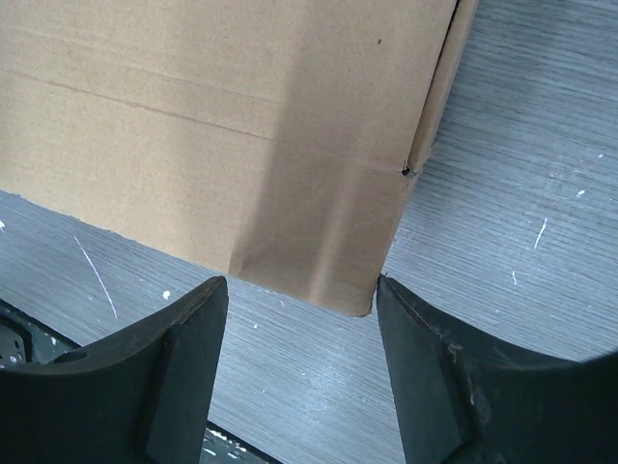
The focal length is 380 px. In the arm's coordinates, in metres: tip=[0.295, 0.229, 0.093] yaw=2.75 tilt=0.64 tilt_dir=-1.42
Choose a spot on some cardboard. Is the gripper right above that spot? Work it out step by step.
Cardboard: pixel (235, 134)
Spot straight below the gripper: (298, 281)
Error right in the picture ≈ -0.022 m
Error up in the picture ≈ 0.056 m
Picture right, in the arm's axes = (cos(yaw), sin(yaw)) = (cos(2.75), sin(2.75)) = (-0.924, 0.382)
Picture up, in the arm's axes = (-sin(yaw), cos(yaw)) = (-0.382, -0.924)
Move = error right × picture right + error up × picture up = -0.022 × (-0.924, 0.382) + 0.056 × (-0.382, -0.924) = (-0.001, -0.060) m
Target = tip + move = (0.295, 0.229) + (-0.001, -0.060) = (0.294, 0.169) m
Length of the move = √((-0.001)² + (-0.060)²) = 0.060 m
Lined up (within 0.02 m)? 0.060 ≥ 0.02, so no
